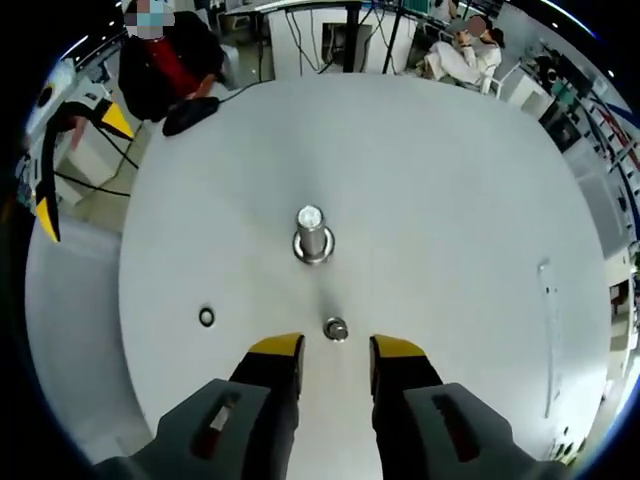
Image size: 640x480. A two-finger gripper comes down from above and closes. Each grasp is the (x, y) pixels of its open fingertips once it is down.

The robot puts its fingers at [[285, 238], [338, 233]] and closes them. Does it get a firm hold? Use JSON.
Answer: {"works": true}

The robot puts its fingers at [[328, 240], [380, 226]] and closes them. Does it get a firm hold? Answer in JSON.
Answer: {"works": false, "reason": "finger_hits_object"}

